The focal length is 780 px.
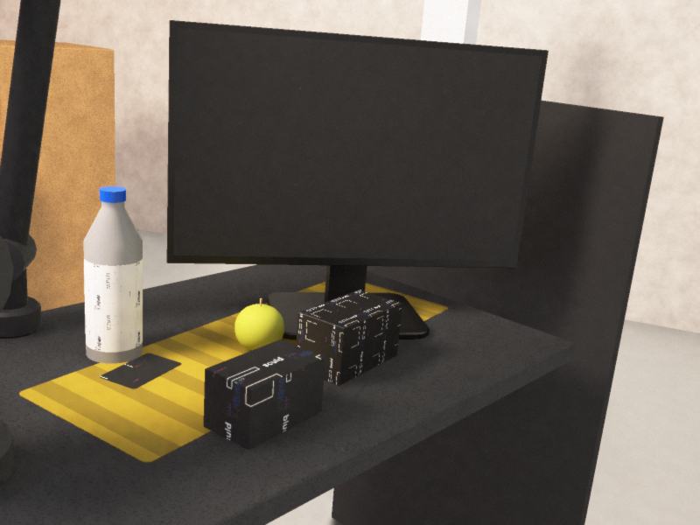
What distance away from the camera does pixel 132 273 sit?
920mm

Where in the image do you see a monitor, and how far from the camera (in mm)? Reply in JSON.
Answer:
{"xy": [346, 154], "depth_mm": 1070}

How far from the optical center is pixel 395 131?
1.074m

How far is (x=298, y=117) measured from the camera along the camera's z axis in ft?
3.416

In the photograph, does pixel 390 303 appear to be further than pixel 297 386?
Yes

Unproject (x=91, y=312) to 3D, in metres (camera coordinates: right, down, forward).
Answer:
(-0.308, 0.060, 0.925)

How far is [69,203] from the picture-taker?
2613 mm

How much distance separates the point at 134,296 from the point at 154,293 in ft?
0.843

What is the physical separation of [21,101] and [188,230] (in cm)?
26.4

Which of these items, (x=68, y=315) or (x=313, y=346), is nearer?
(x=313, y=346)

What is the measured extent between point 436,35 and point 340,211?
1190 millimetres

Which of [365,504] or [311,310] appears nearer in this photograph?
[311,310]

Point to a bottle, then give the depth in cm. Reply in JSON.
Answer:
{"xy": [113, 283], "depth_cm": 90.9}

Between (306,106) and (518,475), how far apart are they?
77.2 cm

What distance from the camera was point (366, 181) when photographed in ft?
3.567

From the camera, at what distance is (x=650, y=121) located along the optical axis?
1125mm

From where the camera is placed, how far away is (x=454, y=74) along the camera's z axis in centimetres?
106.7

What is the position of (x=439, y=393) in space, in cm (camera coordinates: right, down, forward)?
(10.8, 15.7, 93.3)

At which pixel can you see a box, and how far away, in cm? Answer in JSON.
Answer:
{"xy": [262, 393], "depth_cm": 77.0}

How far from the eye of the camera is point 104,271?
90.4 centimetres
